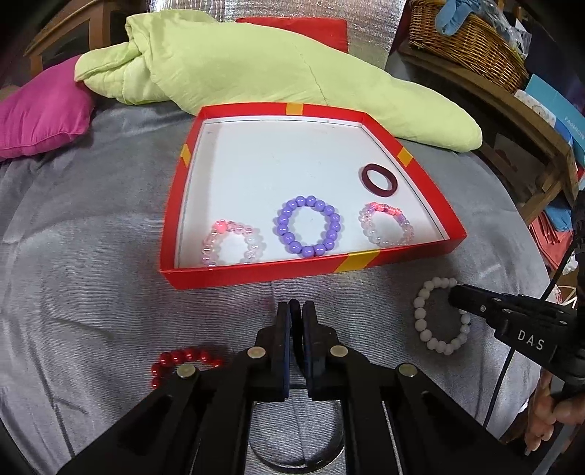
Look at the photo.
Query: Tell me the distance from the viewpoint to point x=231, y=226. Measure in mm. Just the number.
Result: 174
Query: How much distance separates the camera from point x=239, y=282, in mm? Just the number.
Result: 152
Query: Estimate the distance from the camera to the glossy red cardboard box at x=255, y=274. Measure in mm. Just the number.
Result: 146
